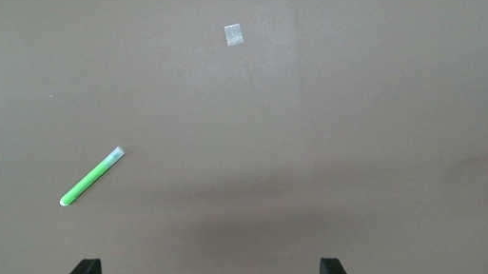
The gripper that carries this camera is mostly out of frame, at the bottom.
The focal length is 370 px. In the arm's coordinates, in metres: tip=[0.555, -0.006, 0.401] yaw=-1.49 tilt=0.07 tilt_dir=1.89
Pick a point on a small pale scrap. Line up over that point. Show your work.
Small pale scrap: at (233, 31)
Where the gripper would land: (245, 139)
Error right in the picture: about -0.015 m
Error up in the picture: about 0.165 m
Picture right, in the arm's axes = (cos(yaw), sin(yaw)) = (cos(-1.49), sin(-1.49)) = (0.081, -0.997)
Picture up, in the arm's axes = (-sin(yaw), cos(yaw)) = (0.997, 0.081)
Move = error right * picture right + error up * picture up = -0.015 * (0.081, -0.997) + 0.165 * (0.997, 0.081) = (0.163, 0.028) m
New position = tip + move = (0.555, -0.006) + (0.163, 0.028) = (0.718, 0.022) m
Length of the move = sqrt(0.163^2 + 0.028^2) = 0.165 m
Lined up before the move (within 0.02 m)? 0.165 >= 0.02, so no
